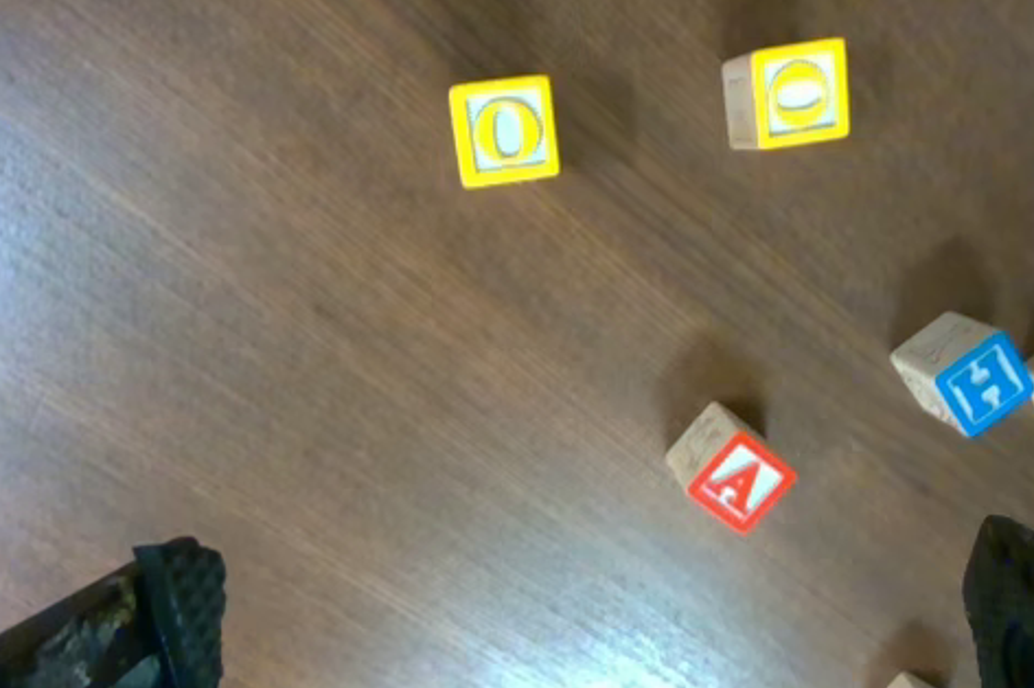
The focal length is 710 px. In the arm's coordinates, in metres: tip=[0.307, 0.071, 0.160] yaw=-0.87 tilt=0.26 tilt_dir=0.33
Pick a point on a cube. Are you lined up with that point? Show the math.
Cube: at (958, 364)
Where the gripper would land: (525, 316)
Offset right in the picture ≈ 0.152 m
Offset up in the picture ≈ -0.013 m
Picture right, in the arm's axes = (cos(yaw), sin(yaw)) = (cos(-0.87), sin(-0.87)) = (0.645, -0.764)
Picture up, in the arm's axes = (-sin(yaw), cos(yaw)) = (0.764, 0.645)
Move = offset right × picture right + offset up × picture up = 0.152 × (0.645, -0.764) + (-0.013) × (0.764, 0.645) = (0.088, -0.125) m
Target = tip + move = (0.307, 0.071) + (0.088, -0.125) = (0.395, -0.054) m
Distance to move = √(0.088² + (-0.125)²) = 0.153 m
Lined up (within 0.02 m)? 0.153 ≥ 0.02, so no
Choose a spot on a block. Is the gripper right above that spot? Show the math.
Block: at (787, 79)
Where the gripper would land: (525, 316)
Offset right in the picture ≈ 0.081 m
Offset up in the picture ≈ 0.081 m
Picture right, in the arm's axes = (cos(yaw), sin(yaw)) = (cos(-0.87), sin(-0.87)) = (0.645, -0.764)
Picture up, in the arm's axes = (-sin(yaw), cos(yaw)) = (0.764, 0.645)
Move = offset right × picture right + offset up × picture up = 0.081 × (0.645, -0.764) + 0.081 × (0.764, 0.645) = (0.114, -0.010) m
Target = tip + move = (0.307, 0.071) + (0.114, -0.010) = (0.421, 0.061) m
Distance to move = √(0.114² + (-0.010)²) = 0.114 m
Lined up (within 0.02 m)? 0.114 ≥ 0.02, so no
